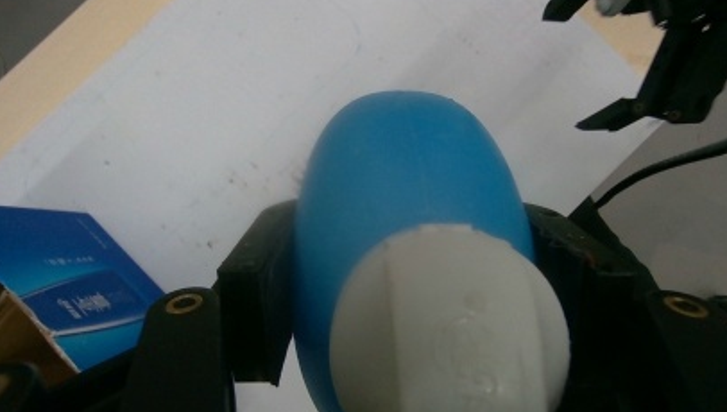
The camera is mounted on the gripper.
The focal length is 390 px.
Q1. In this picture, how far from the camera is point (4, 312)?
A1. 11.6 in

Q2. Work out how far point (421, 190) is from the camera's viewpoint.
A2. 2.9 in

Q3. Work out how far point (701, 99) is from the camera's viewpoint.
A3. 8.6 in

Q4. Give me the direct distance from point (292, 244) to point (13, 40).
A4. 64.2 in

Q5. Which would the camera see as farther away: point (638, 228) or point (292, 244)?
A5. point (638, 228)

